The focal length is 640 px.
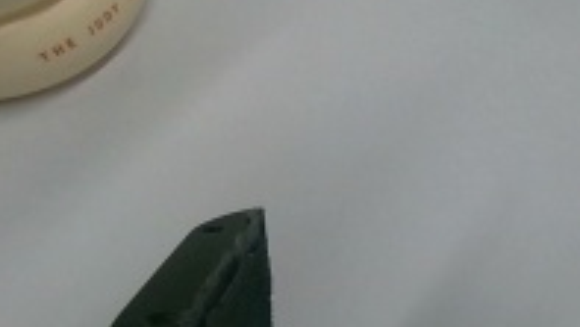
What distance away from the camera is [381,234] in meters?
0.198

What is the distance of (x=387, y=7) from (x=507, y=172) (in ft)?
0.282

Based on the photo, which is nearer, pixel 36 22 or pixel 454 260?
pixel 454 260

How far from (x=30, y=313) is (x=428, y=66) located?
6.02 inches

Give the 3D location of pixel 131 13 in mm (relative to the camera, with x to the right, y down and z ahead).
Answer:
(-54, -52, 242)

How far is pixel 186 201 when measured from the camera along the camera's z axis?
8.34 inches

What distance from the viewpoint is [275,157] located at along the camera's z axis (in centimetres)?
21.8

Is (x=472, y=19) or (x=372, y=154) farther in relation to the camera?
(x=472, y=19)

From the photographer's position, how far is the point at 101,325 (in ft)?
0.626

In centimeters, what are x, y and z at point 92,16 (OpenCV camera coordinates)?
(-6.2, -4.7, 22.6)

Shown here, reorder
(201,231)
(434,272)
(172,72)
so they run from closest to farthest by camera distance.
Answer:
(201,231) → (434,272) → (172,72)

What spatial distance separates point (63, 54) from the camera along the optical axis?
225 mm

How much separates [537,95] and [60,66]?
0.536ft

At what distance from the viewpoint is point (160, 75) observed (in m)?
0.243

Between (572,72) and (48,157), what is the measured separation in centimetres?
18.5

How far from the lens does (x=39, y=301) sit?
0.647ft

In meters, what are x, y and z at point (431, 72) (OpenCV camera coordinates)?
(0.052, -0.034, 0.233)

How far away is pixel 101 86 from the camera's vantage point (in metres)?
0.242

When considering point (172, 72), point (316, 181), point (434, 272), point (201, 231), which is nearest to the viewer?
point (201, 231)

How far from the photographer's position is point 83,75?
245 millimetres

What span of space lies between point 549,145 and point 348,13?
0.307ft

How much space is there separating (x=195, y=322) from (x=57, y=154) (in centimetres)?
16.8
